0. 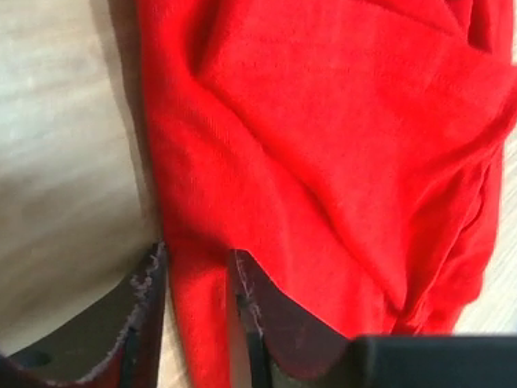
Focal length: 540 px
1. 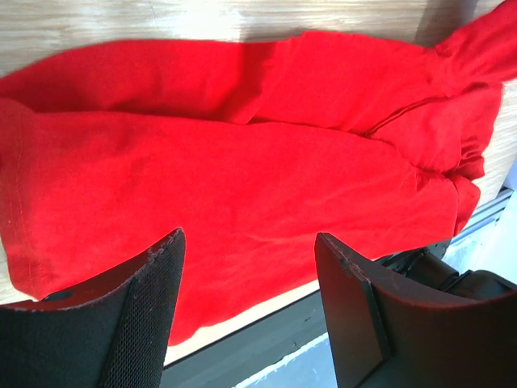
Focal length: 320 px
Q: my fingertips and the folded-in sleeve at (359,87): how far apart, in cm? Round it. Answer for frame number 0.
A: 8 cm.
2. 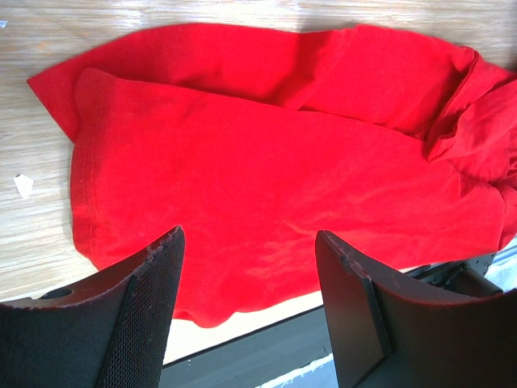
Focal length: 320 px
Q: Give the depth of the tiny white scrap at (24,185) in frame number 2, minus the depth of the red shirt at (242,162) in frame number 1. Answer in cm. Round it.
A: -5 cm.
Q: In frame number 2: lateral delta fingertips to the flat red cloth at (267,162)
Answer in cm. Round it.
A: Right 1 cm.
